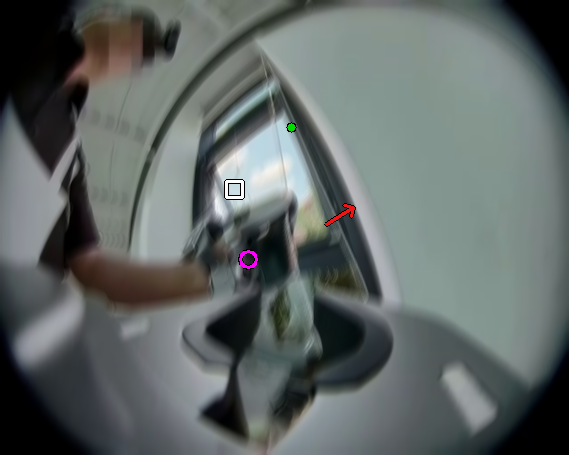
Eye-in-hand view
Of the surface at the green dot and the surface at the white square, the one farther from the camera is the surface at the white square.
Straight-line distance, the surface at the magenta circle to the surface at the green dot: 0.51 meters.
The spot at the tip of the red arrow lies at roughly 0.29 meters from the camera.
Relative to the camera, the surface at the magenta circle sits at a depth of 0.17 meters.
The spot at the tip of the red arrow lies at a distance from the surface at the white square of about 0.72 meters.
